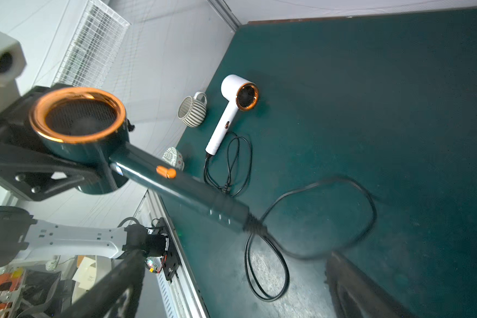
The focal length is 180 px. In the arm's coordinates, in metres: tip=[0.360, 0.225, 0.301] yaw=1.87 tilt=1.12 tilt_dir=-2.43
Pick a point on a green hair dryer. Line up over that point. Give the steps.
Green hair dryer: at (180, 184)
Where the gripper would land: (348, 265)
Gap right in the picture ≈ -0.089 m
Gap up in the picture ≈ 0.067 m
Picture right, in the arm's axes = (cos(yaw), sin(yaw)) = (cos(1.87), sin(1.87)) = (-0.295, 0.956)
Picture up, in the arm's axes = (-sin(yaw), cos(yaw)) = (-0.956, -0.295)
Move = gap right × picture right + gap up × picture up = -0.089 × (-0.295, 0.956) + 0.067 × (-0.956, -0.295) = (-0.038, -0.105) m
New position = tip + move = (0.360, 0.225) + (-0.038, -0.105) = (0.322, 0.120) m
Length of the move = √((-0.038)² + (-0.105)²) = 0.112 m
Lined up before moving (within 0.02 m)? 0.112 ≥ 0.02, so no
